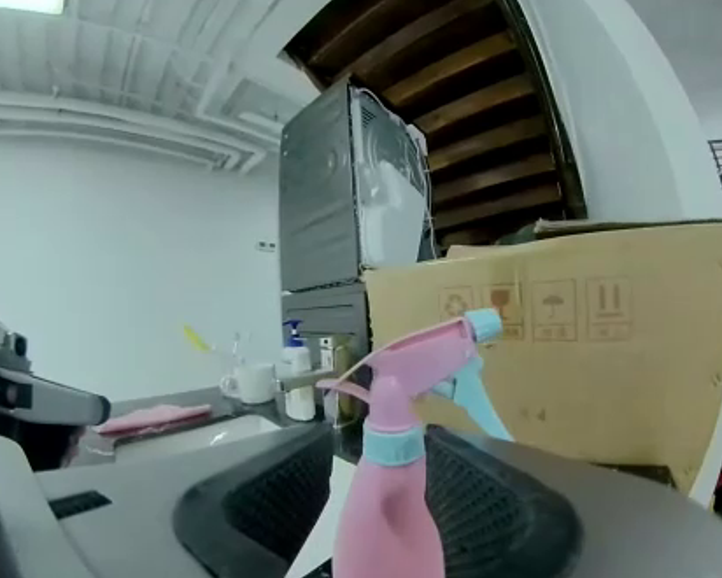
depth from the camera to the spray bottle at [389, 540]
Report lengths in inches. 4.4 in
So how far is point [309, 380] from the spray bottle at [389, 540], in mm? 317 mm
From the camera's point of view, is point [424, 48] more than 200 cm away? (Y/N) N
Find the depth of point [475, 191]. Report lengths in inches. 76.2 in
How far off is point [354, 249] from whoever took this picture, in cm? 85.7 cm
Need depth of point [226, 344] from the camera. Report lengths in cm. 227.5 cm
